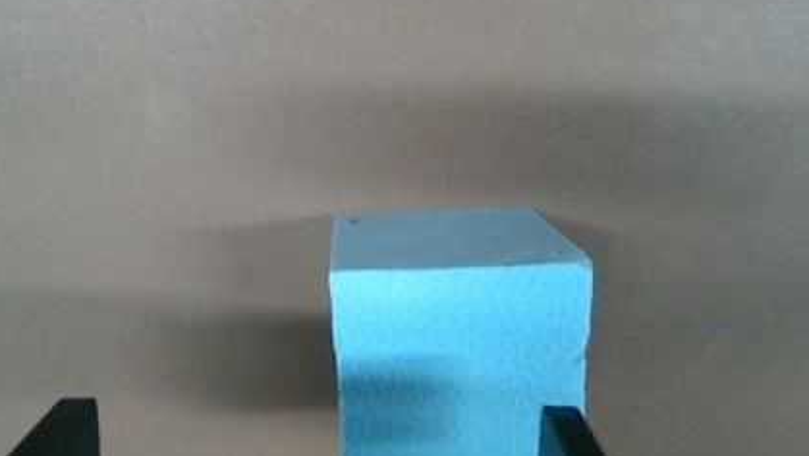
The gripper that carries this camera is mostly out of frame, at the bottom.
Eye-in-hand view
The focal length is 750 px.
Query: Do I correct left or right to get aligned with the blue block seen at column 458, row 352?
Result: Right, that's it.
